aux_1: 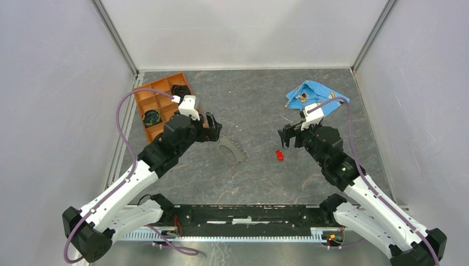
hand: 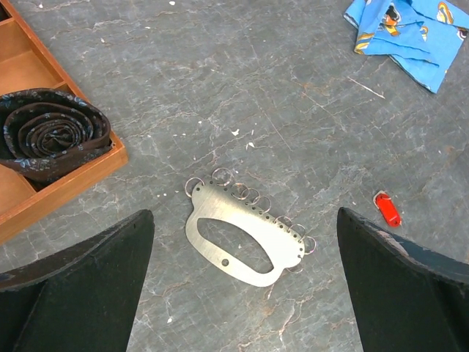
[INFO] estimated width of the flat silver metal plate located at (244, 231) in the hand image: 0.082 meters
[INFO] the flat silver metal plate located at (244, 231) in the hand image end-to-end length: 0.127 meters
